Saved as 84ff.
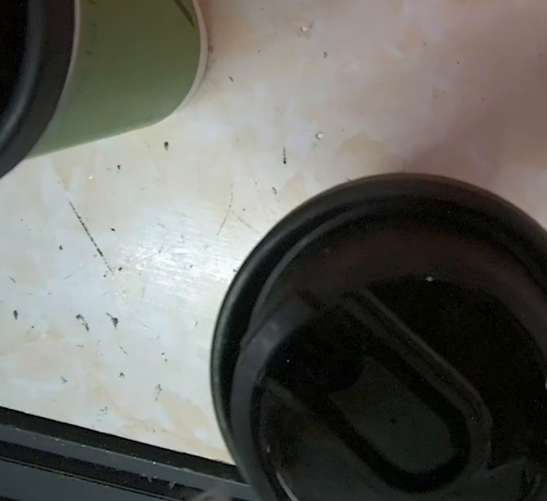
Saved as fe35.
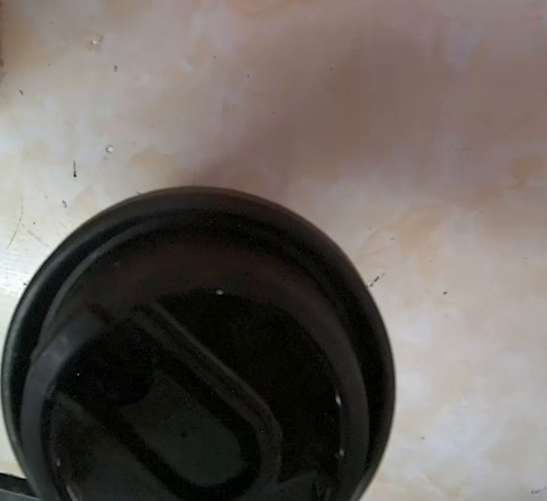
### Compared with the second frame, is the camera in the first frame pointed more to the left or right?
left

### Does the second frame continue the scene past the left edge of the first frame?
no

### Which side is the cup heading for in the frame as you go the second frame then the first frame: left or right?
right

